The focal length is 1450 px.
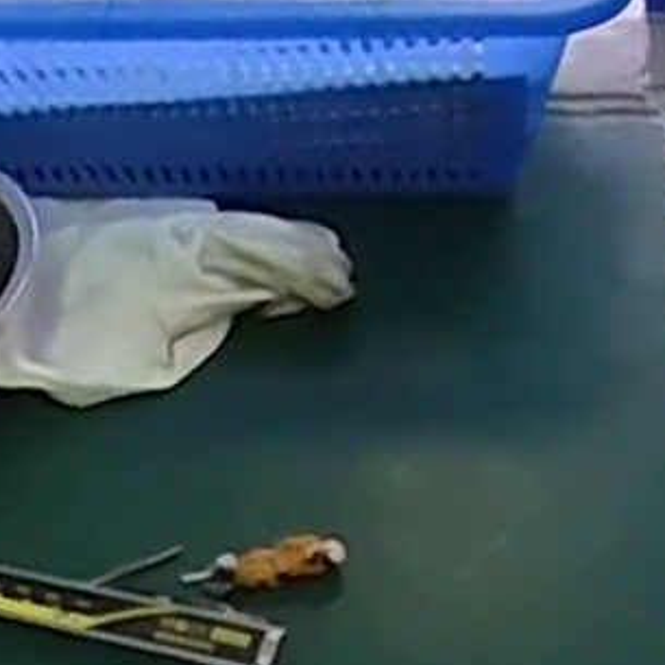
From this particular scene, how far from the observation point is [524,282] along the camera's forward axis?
52.9 cm

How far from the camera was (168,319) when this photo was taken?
1.679 ft

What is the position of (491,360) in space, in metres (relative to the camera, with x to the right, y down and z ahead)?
(0.056, 0.010, 0.512)

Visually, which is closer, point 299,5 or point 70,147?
point 299,5

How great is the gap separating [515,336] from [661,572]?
0.117 metres

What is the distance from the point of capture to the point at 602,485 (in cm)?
44.6

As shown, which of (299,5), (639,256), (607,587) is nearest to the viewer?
(607,587)

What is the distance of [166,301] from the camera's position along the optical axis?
514 millimetres

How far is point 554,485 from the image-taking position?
0.457 metres

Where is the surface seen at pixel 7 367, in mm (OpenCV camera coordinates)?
(-111, 12, 493)

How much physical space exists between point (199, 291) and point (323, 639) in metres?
0.140

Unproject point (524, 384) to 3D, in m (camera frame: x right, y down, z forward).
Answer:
(0.066, 0.018, 0.502)

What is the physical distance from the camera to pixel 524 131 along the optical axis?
529 mm

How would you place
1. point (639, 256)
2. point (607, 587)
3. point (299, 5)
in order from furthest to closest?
point (639, 256) > point (299, 5) > point (607, 587)

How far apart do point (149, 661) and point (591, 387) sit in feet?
0.575

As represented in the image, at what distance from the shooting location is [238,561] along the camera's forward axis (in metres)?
0.444

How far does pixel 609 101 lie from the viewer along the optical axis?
0.589m

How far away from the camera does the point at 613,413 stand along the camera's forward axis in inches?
18.68

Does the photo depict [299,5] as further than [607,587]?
Yes

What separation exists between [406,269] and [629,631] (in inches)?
6.83

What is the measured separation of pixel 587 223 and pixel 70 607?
241 mm
